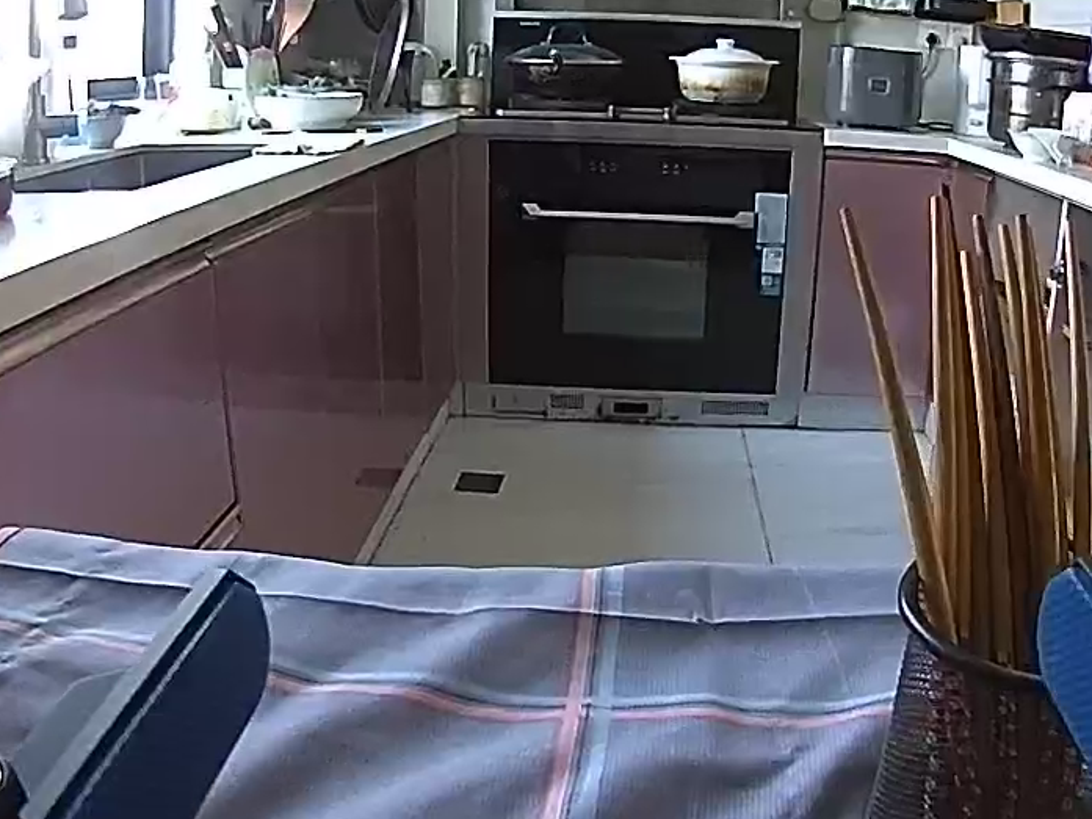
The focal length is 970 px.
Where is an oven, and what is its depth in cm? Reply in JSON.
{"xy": [647, 266], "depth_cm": 252.8}
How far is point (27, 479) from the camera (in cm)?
59.8
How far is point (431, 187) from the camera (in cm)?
221.5
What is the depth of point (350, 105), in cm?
203.8
